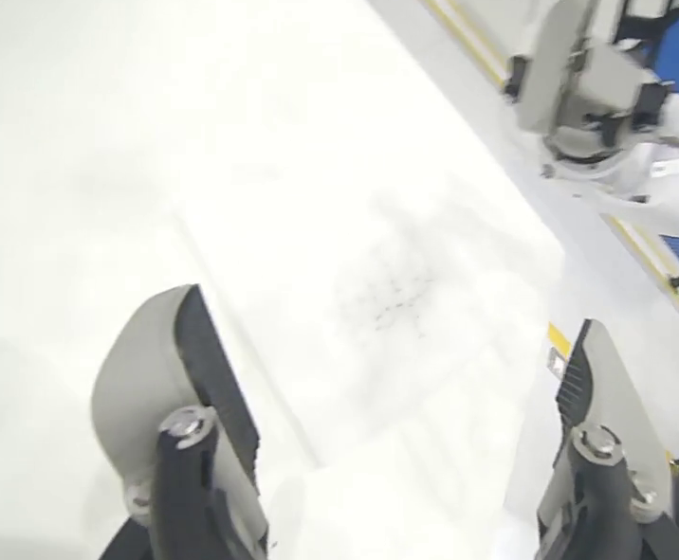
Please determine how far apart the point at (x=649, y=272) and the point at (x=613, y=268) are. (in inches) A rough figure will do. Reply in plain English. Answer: I'd say 23 in.
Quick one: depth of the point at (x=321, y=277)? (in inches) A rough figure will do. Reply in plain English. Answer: Its depth is about 14 in.
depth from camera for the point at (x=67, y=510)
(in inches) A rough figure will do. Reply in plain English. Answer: Somewhere near 9 in.
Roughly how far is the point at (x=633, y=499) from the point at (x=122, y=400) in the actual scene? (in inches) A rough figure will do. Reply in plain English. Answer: I'd say 4 in.
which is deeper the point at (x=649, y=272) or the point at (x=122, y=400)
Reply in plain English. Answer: The point at (x=649, y=272) is the more distant one.
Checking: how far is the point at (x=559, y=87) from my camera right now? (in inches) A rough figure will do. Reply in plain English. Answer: It's about 7 in away.
